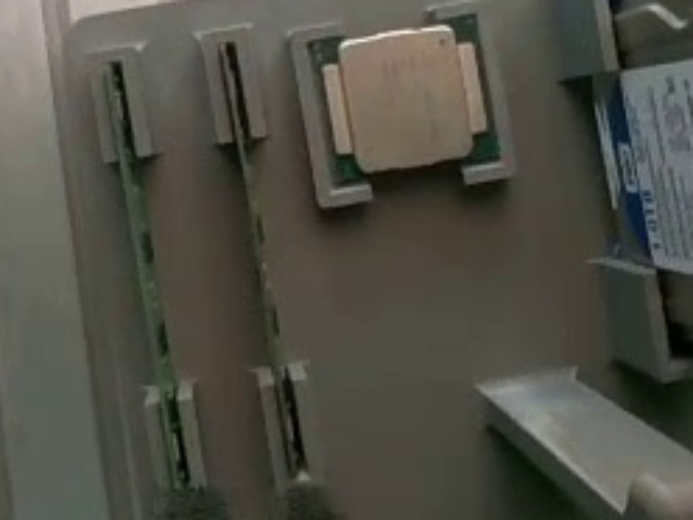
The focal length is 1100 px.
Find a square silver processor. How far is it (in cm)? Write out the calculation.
Location: (400, 104)
Edges: (331, 111), (477, 87)
Size in the image = sqrt((477 - 331)^2 + (111 - 87)^2) = 148 px
Actual size: about 4.7 cm
Distance from the camera = focal length * actual size / size in the image = 1100 * 4.7 / 148 = 34.9 cm
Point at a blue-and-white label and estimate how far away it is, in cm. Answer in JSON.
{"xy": [691, 127], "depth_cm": 29.1}
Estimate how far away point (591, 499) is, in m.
0.264
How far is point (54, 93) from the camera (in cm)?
37.1
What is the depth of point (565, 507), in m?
0.359
